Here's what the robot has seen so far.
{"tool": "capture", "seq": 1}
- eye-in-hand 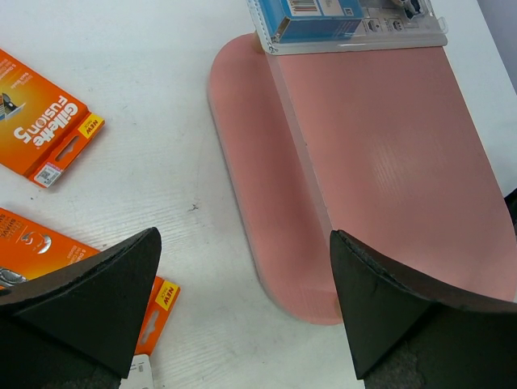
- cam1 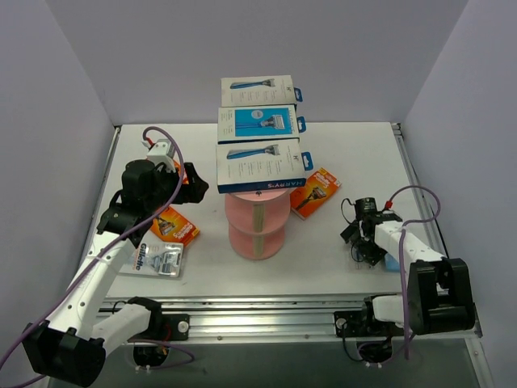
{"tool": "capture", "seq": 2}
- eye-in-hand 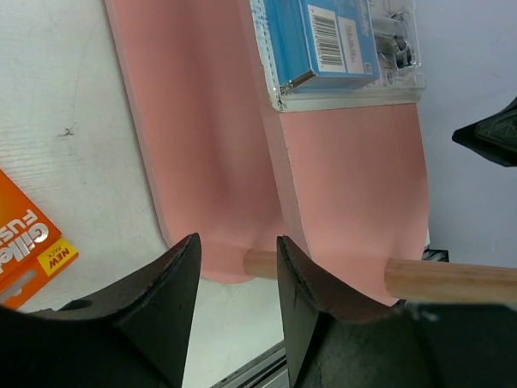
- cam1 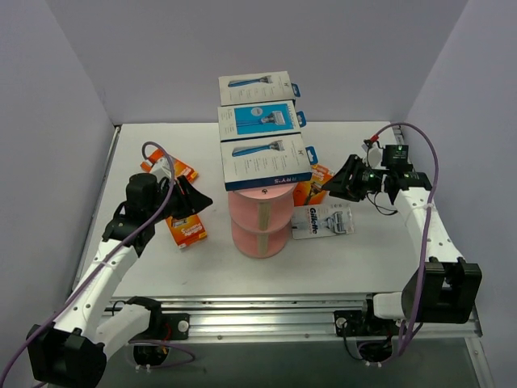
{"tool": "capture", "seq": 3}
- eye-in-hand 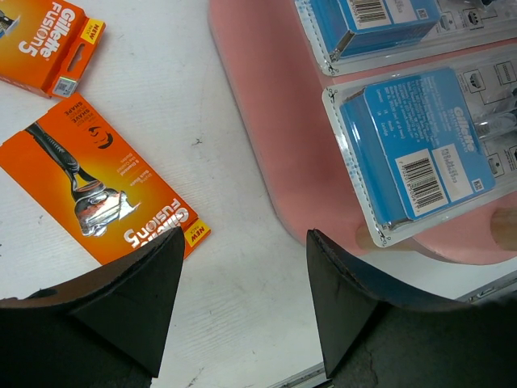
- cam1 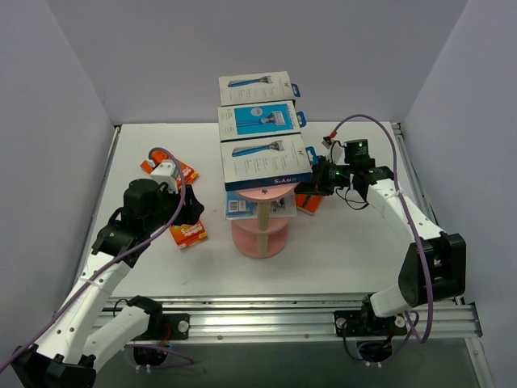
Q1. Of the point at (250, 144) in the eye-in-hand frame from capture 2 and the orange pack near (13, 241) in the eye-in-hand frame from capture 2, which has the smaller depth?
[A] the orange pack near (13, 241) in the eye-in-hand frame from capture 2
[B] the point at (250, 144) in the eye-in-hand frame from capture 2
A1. [A] the orange pack near (13, 241) in the eye-in-hand frame from capture 2

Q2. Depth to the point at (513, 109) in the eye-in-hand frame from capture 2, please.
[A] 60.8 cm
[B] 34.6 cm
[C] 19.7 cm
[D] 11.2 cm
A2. [B] 34.6 cm

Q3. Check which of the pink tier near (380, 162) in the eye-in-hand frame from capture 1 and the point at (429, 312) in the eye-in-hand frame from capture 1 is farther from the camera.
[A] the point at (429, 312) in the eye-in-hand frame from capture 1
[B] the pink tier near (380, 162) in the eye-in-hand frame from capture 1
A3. [B] the pink tier near (380, 162) in the eye-in-hand frame from capture 1

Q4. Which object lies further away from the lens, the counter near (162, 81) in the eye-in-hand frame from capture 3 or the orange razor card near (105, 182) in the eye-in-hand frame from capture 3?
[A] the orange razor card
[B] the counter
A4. [B] the counter

